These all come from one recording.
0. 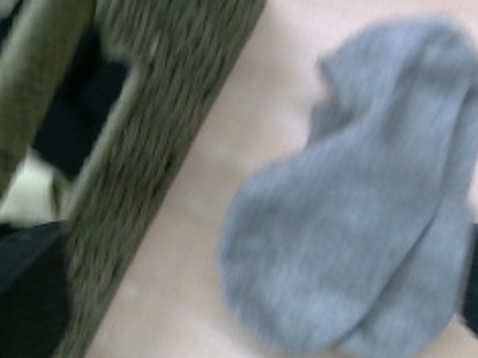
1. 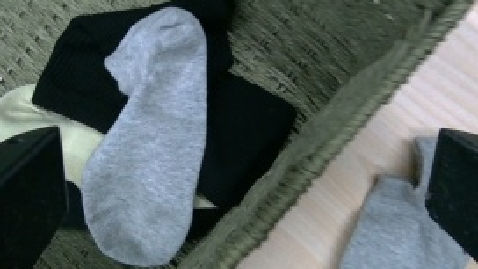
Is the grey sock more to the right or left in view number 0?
right
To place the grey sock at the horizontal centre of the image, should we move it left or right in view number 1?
right
